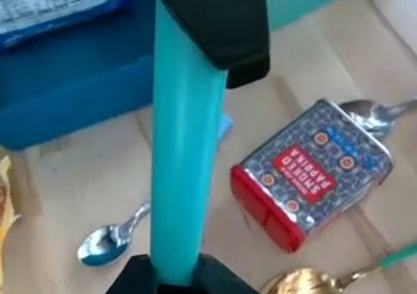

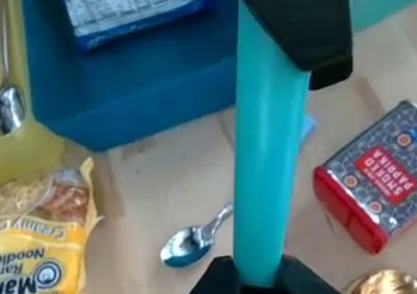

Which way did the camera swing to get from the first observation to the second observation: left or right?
left

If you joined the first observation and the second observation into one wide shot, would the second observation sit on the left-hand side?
yes

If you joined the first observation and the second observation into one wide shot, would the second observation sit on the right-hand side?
no

